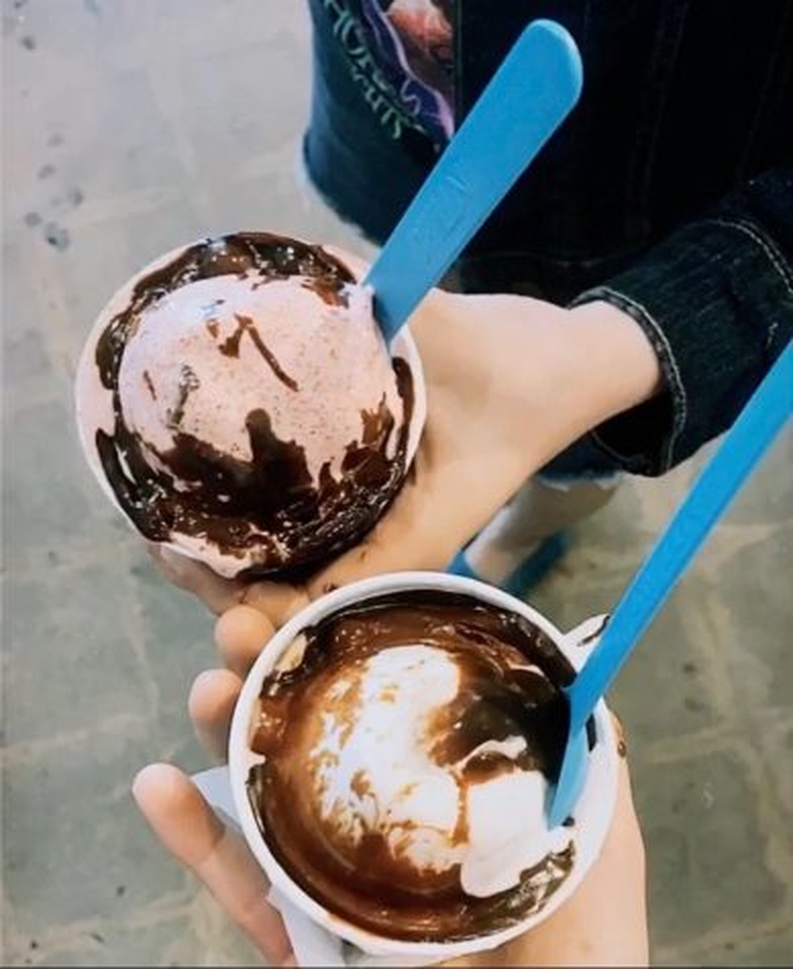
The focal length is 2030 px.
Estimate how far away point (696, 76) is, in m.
0.578
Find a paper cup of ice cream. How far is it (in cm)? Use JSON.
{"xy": [247, 404], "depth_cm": 52.0}
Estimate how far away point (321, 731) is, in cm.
49.6
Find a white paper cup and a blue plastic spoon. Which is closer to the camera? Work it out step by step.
White paper cup: pixel (104, 417), depth ≈ 54.2 cm
Blue plastic spoon: pixel (476, 168), depth ≈ 45.9 cm
Compare the depths: 45.9 < 54.2
Answer: blue plastic spoon
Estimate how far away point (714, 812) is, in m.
0.576
